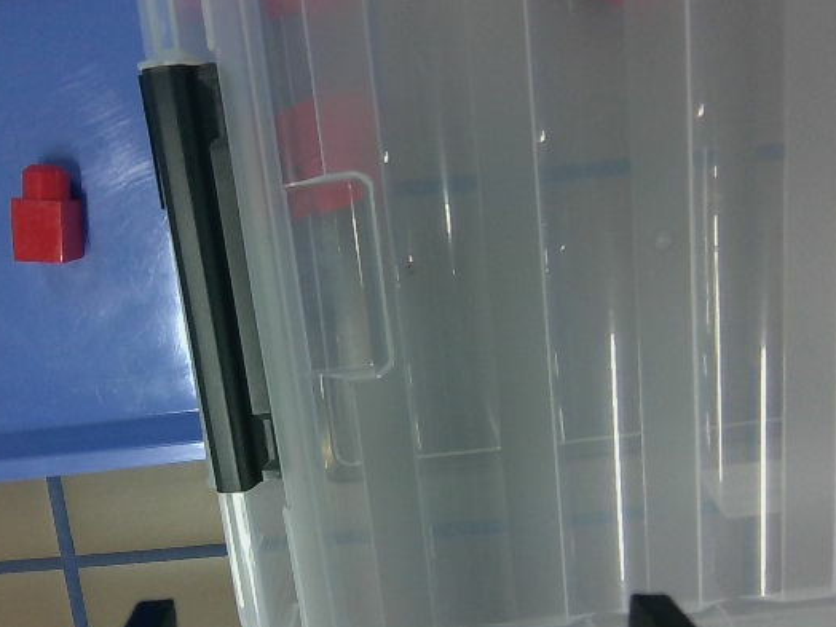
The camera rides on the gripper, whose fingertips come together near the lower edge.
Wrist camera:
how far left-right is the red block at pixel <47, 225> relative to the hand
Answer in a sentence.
Laterally, the red block at pixel <47, 225> lies away from the gripper tips by 19.1 cm left.

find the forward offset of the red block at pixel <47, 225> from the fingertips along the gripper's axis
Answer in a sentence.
The axial distance from the jaws to the red block at pixel <47, 225> is 29.4 cm.

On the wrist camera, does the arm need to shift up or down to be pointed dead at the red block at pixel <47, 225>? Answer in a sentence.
Judging by the wrist camera, the tool tip reaches alignment with the red block at pixel <47, 225> by moving up.

